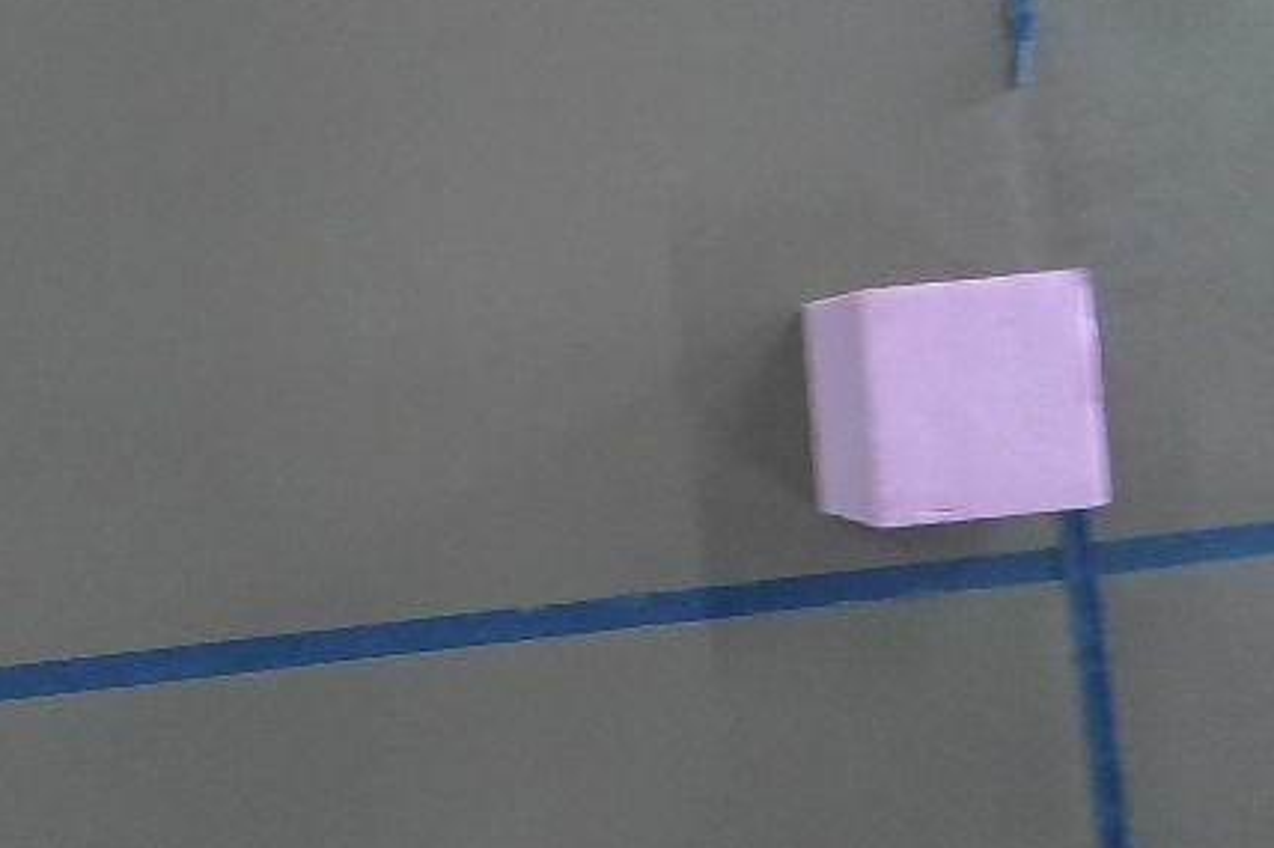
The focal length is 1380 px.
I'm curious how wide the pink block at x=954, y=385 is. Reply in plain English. Maybe 0.07m.
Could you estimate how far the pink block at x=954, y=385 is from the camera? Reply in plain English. Approximately 0.36m.
